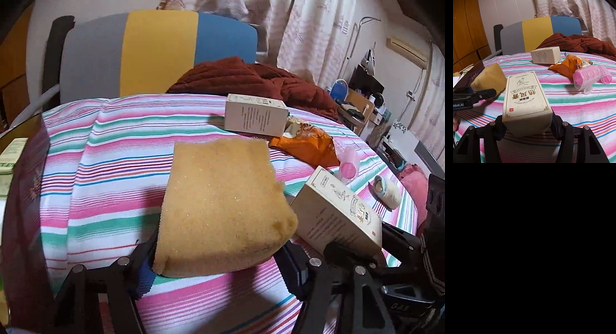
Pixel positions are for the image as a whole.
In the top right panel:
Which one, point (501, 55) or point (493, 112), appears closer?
point (493, 112)

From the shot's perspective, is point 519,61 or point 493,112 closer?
point 493,112

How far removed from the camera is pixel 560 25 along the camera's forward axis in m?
0.700

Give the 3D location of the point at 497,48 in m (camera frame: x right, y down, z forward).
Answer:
(-0.596, -0.563, 1.088)

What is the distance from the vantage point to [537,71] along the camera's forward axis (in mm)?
237

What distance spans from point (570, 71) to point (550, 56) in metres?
0.081

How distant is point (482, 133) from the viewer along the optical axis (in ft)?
0.172

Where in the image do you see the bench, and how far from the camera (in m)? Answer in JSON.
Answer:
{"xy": [566, 106], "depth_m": 0.123}

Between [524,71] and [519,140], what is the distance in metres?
0.203

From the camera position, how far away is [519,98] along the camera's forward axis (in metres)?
0.088

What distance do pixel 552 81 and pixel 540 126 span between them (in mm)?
126

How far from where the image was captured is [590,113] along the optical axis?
3.89 inches

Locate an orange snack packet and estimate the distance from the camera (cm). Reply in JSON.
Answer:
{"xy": [568, 66], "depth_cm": 17.6}

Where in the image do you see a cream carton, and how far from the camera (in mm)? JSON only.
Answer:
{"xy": [527, 97], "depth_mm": 87}

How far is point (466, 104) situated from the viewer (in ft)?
0.254

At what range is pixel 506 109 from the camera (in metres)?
0.076

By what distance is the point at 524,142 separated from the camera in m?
0.080

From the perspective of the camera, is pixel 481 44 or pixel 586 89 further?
pixel 481 44

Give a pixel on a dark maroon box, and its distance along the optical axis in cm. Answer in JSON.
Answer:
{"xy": [471, 75], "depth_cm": 24.5}

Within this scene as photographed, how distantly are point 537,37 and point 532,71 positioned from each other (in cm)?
85.2
